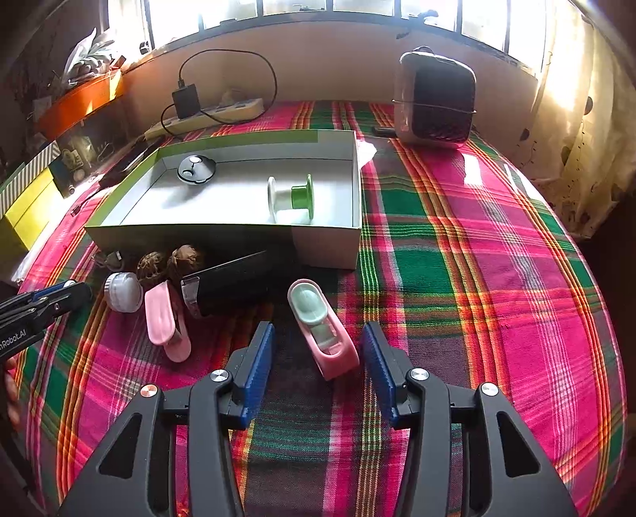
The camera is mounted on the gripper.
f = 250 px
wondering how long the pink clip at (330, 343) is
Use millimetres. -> 50 mm, roughly.
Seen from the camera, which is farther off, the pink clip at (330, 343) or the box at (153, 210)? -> The farther one is the box.
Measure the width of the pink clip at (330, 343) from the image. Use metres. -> 0.017 m or so.
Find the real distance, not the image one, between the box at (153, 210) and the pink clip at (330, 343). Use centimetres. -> About 21.9 cm.
